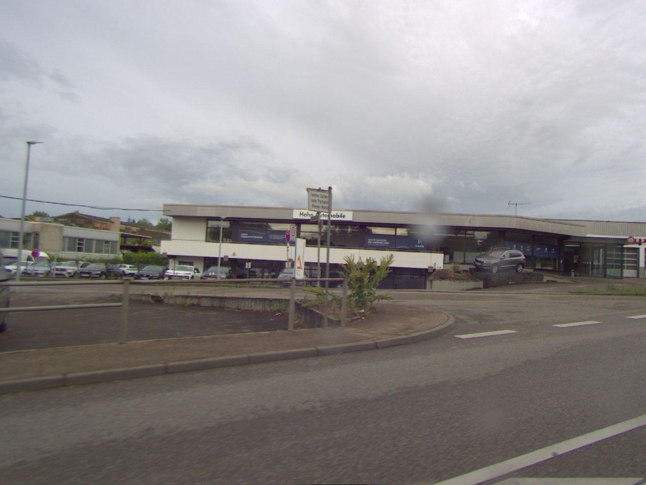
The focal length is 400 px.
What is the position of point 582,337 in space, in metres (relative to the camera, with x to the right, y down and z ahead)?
(4.55, 1.61, 6.74)

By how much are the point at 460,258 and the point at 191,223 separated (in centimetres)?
2514

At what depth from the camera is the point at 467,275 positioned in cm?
2948

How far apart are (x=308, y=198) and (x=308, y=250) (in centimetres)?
2322

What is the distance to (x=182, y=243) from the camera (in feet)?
122

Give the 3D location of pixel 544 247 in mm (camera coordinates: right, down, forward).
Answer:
(20209, 435, 35231)

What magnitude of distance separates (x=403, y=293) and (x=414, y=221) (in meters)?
19.1

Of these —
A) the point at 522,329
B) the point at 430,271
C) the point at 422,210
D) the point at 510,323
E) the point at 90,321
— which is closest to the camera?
the point at 522,329

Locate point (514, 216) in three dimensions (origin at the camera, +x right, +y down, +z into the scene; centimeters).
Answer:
(1573, -202, 3179)

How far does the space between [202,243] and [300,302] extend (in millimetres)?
28575

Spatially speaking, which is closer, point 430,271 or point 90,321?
point 90,321

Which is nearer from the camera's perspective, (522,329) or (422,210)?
(522,329)

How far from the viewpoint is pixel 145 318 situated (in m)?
10.7

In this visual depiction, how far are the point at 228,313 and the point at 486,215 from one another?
26276 millimetres

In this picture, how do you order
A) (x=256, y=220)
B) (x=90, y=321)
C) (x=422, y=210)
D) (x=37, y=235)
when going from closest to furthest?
(x=90, y=321) < (x=422, y=210) < (x=256, y=220) < (x=37, y=235)

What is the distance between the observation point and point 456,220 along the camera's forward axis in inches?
1279

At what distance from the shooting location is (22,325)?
387 inches

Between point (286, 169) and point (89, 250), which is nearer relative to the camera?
point (286, 169)

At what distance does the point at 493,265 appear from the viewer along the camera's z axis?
29016mm

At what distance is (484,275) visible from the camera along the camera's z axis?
28.8 metres

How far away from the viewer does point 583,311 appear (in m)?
9.89

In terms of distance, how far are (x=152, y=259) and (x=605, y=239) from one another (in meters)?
62.1

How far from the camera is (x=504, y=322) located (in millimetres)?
8174
